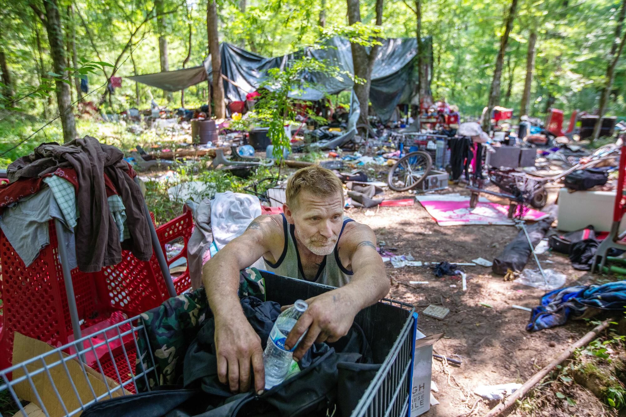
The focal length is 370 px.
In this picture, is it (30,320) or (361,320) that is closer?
(361,320)

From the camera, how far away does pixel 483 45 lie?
26.0 metres

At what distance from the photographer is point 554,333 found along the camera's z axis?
3.44m

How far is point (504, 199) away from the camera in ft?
26.6

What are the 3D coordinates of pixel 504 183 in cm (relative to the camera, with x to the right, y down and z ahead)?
(365, -47, 712)

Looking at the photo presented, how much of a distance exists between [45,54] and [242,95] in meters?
7.64

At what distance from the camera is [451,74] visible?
2523cm

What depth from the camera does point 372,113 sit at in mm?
17594

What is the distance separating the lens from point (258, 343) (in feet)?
4.10

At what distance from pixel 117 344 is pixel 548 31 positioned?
80.3 feet

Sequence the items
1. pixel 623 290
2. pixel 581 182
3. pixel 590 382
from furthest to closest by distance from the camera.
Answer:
pixel 581 182
pixel 623 290
pixel 590 382

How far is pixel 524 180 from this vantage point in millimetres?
6707

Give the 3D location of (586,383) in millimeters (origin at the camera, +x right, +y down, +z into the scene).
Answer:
(1979, 1266, 2701)

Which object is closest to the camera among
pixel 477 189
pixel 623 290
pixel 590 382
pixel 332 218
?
pixel 332 218

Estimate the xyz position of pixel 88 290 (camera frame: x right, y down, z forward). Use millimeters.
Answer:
(-1645, 598, 2730)

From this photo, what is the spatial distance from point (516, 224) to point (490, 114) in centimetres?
840

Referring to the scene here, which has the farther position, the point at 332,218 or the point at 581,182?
the point at 581,182

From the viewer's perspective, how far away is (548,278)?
15.0 feet

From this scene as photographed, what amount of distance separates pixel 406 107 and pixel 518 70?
17.1m

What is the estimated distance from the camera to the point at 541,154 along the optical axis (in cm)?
1316

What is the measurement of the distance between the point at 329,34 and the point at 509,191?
4919mm

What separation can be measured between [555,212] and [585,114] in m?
14.9
